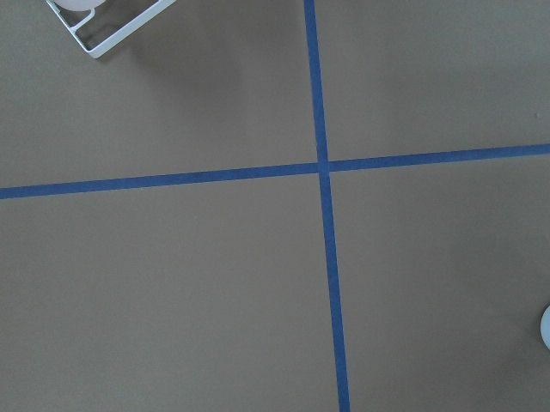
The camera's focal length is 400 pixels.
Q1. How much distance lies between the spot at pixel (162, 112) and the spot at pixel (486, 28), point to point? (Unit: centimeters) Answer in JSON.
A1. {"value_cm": 32}

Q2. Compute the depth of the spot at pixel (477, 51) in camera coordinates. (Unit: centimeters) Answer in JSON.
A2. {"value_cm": 38}

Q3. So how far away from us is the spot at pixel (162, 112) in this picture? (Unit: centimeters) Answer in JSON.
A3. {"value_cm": 37}

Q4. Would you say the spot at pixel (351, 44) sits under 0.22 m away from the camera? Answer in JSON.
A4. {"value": false}

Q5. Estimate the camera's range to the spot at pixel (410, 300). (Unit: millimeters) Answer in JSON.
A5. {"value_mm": 375}

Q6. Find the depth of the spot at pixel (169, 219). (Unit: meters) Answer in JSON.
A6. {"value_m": 0.37}

